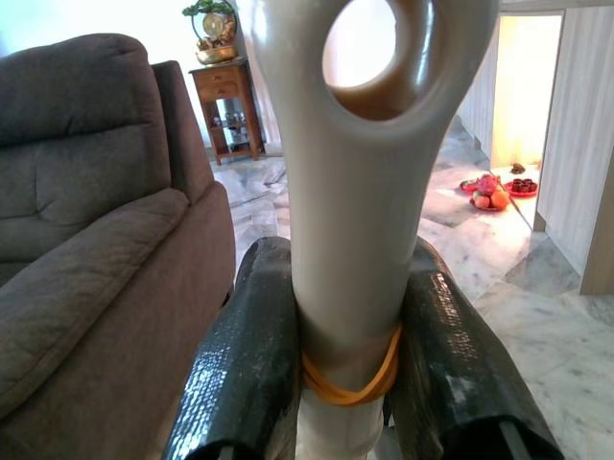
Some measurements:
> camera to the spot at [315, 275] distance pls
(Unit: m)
Roughly 0.063 m.
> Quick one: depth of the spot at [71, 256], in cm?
About 83.1 cm from the camera.
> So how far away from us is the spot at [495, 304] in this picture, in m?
Looks like 1.212 m.
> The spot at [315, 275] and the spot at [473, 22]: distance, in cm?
Around 5.9 cm, point to point.
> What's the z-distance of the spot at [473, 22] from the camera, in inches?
About 3.0 in.
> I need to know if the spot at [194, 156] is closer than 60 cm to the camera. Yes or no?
No.
